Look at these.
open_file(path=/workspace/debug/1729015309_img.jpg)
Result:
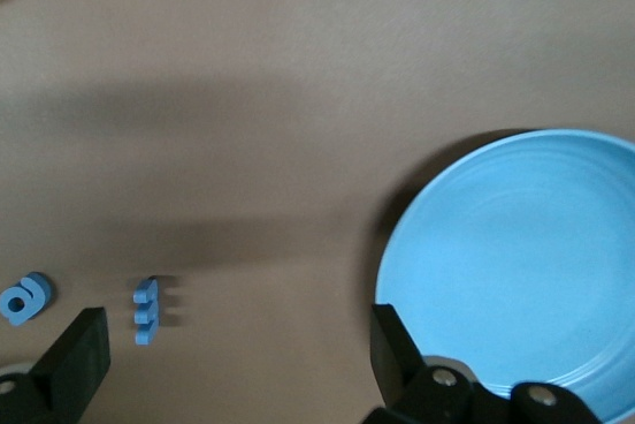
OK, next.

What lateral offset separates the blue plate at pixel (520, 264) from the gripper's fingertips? 0.171 m right
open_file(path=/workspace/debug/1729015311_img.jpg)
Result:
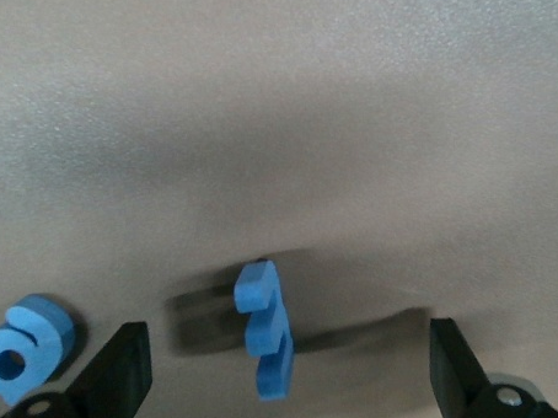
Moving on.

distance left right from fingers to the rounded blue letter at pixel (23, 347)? 0.084 m left
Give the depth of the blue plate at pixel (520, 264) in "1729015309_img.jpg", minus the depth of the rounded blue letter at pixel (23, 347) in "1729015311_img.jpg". 0.131 m
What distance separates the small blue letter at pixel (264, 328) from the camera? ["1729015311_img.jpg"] 0.132 m
